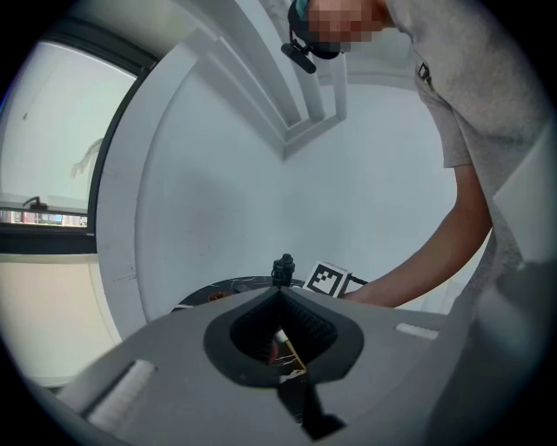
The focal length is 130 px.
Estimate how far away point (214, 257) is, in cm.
57.5
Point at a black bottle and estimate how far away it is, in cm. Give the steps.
Position in the image: (284, 269)
Opposite edges: (271, 270), (294, 270)
Size in the image = 294 − 271 = 23 px
Actual size ≈ 8.7 cm
Depth = focal length × actual size / size in the image = 130 × 8.7 / 23 = 49.2 cm
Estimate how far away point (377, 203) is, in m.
0.801
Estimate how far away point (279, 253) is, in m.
1.110
